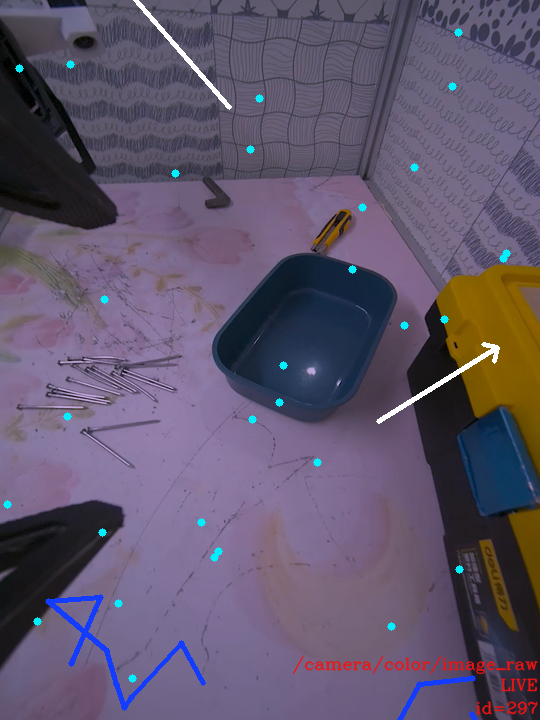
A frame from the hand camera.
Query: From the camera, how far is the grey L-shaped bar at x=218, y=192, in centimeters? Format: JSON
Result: {"result_cm": 65.4}
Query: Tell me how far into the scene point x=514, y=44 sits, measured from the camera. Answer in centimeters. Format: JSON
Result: {"result_cm": 38.8}
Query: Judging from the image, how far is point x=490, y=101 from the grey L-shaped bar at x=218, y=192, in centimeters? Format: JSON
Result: {"result_cm": 45.8}
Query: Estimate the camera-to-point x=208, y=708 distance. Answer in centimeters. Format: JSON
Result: {"result_cm": 23.3}
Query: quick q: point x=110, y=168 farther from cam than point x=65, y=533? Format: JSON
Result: {"result": true}
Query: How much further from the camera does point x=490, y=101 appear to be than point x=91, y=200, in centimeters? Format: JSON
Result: {"result_cm": 34.4}
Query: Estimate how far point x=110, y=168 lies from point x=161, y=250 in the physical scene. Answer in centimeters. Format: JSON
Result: {"result_cm": 32.7}
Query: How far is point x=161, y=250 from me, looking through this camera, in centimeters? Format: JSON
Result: {"result_cm": 55.2}
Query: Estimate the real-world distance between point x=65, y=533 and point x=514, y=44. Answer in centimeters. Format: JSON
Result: {"result_cm": 64.9}
